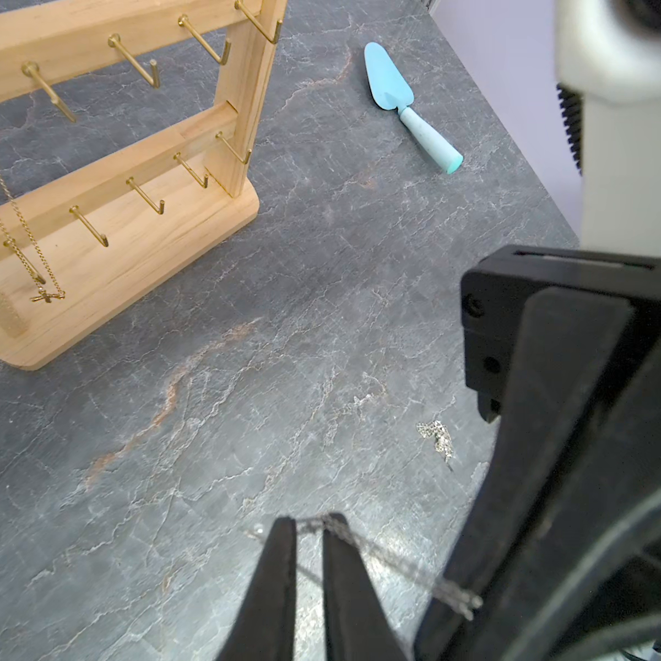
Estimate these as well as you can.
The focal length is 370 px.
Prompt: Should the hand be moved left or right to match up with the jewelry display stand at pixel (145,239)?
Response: left

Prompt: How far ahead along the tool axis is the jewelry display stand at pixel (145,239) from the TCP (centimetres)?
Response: 25.2

